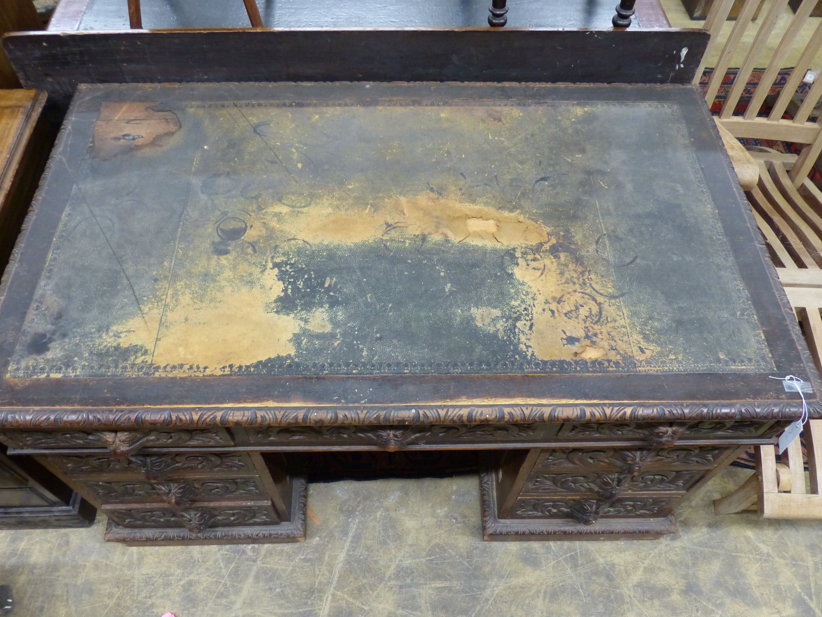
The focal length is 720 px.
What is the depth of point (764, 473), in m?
1.454
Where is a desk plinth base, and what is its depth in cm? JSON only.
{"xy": [220, 532], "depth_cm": 161.2}
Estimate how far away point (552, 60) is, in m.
1.478
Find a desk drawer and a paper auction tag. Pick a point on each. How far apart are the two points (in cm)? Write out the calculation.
Desk drawer: pixel (400, 435), depth ≈ 118.8 cm
Paper auction tag: pixel (798, 424), depth ≈ 120.0 cm
Offset across the image ≈ 66.2 cm
Depth offset = 120.0 - 118.8 = 1.2 cm
Total distance = √(offset across the image² + depth offset²) = √(66.2² + 1.2²) = 66.2 cm
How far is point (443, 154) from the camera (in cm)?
141.3
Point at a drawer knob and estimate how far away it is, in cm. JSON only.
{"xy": [124, 442], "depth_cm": 114.4}
